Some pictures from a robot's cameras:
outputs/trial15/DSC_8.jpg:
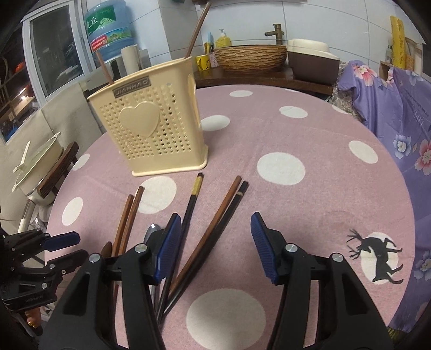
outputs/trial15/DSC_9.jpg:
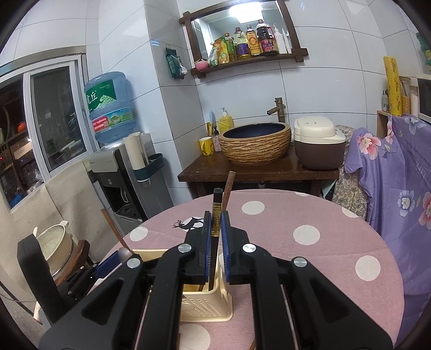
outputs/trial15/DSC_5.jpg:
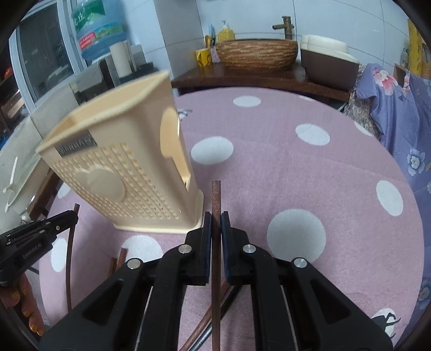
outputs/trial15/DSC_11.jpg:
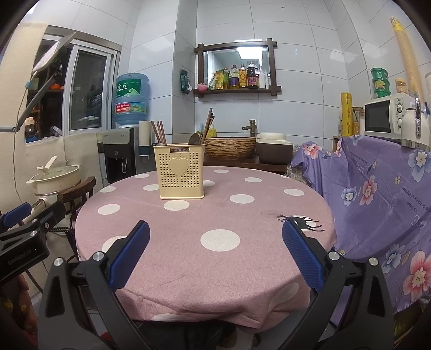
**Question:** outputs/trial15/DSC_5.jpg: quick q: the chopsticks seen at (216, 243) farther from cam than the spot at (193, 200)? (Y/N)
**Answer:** N.

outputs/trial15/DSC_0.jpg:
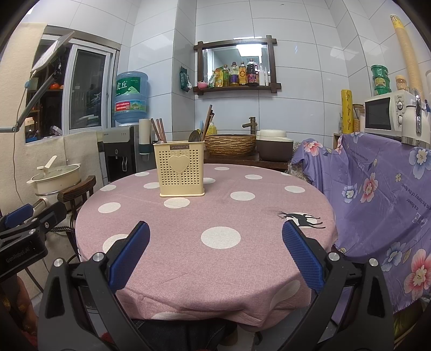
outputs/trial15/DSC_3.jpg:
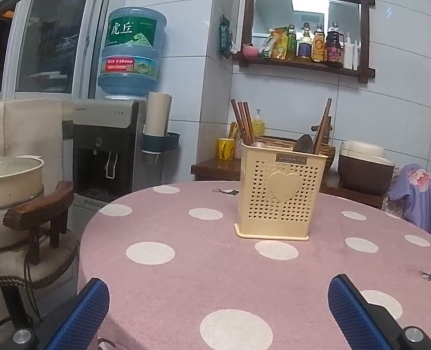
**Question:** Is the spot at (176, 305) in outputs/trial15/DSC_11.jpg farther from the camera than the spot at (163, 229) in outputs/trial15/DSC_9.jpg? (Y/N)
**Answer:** N.

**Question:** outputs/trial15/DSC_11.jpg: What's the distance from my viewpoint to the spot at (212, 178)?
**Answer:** Around 26.6 inches.

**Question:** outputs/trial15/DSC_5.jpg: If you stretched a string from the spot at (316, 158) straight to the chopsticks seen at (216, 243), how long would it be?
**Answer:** Around 8.2 inches.

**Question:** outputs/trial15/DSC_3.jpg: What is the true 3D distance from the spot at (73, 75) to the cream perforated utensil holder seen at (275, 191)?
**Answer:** Around 43.0 inches.

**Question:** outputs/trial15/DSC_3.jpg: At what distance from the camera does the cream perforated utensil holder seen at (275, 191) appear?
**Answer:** Around 17.5 inches.

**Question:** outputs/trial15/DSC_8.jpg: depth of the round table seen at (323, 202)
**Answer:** Around 6.8 inches.

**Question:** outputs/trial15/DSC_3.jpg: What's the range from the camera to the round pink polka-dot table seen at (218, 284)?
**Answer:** Around 12.4 inches.

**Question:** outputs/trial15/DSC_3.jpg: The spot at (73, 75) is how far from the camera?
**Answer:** Around 42.3 inches.

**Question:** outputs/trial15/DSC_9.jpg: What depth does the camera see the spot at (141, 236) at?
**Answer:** Around 18.6 inches.

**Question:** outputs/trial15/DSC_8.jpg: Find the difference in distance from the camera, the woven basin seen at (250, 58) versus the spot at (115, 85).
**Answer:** Around 17.3 inches.

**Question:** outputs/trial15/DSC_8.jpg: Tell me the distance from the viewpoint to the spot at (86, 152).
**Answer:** Around 15.4 inches.

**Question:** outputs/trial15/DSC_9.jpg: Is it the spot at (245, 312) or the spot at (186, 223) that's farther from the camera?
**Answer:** The spot at (186, 223).

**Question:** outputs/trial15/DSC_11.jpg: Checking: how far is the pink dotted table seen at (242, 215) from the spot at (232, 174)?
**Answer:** Around 15.0 inches.

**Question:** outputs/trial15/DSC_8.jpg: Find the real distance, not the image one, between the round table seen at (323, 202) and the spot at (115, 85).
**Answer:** Around 11.4 inches.

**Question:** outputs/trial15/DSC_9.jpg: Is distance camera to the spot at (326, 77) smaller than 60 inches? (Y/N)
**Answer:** Y.

